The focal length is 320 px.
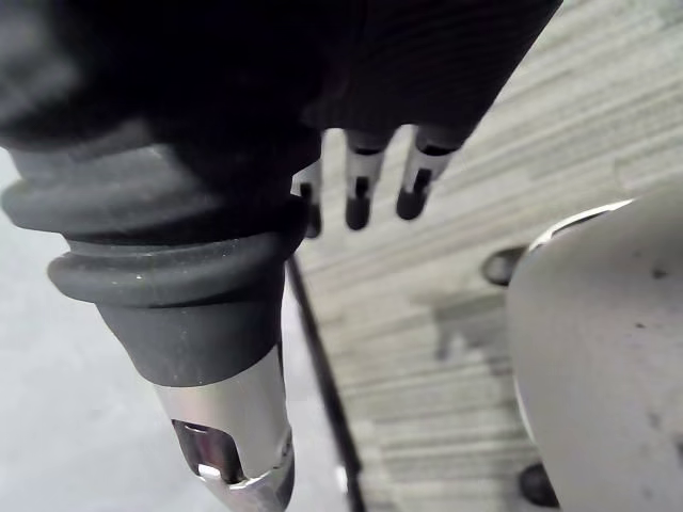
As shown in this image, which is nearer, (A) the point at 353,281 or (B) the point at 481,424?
(B) the point at 481,424

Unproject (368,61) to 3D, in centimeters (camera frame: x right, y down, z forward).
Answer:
(0.8, -4.4, 6.8)

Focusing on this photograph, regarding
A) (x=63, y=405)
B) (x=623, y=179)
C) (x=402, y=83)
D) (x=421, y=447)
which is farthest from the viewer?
(x=421, y=447)

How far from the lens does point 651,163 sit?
48.2 cm

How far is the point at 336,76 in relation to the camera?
0.204 feet

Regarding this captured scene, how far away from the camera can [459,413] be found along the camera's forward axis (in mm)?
602

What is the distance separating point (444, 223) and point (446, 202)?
4.0 cm

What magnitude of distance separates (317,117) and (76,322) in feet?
1.295

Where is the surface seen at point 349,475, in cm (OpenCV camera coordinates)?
(3.6, 42.8, 66.8)

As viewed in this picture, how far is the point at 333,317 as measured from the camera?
28.64 inches

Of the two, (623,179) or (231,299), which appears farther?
(623,179)

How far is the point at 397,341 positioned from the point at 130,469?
18.65 inches

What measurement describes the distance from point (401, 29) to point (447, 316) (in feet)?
1.970

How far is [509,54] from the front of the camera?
7.3cm

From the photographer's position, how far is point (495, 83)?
83 mm

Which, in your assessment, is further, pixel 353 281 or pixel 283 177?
pixel 353 281

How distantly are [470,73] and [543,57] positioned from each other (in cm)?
65.4

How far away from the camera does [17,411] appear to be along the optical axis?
0.279 metres

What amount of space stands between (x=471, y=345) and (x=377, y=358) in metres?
0.189

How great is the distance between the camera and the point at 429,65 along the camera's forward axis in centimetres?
7.2

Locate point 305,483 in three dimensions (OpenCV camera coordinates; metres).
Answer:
(-0.045, 0.370, 0.554)

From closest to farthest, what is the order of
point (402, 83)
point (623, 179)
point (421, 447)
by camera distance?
1. point (402, 83)
2. point (623, 179)
3. point (421, 447)

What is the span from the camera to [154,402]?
1.259 feet
